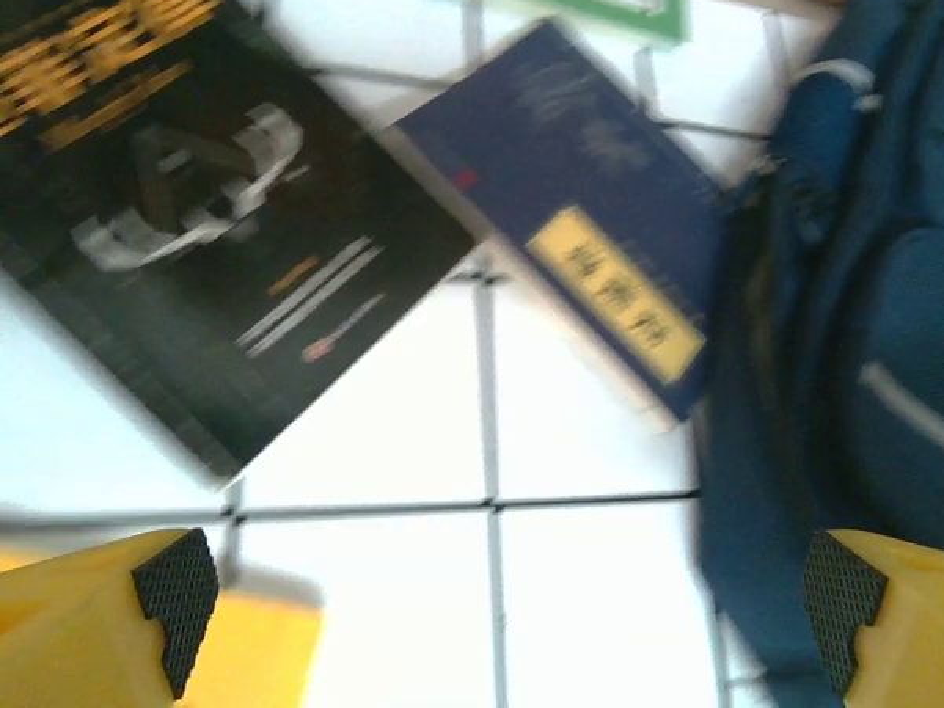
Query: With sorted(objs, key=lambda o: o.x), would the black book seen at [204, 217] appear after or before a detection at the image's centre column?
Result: before
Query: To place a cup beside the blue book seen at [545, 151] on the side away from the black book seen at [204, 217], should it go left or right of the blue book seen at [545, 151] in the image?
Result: right
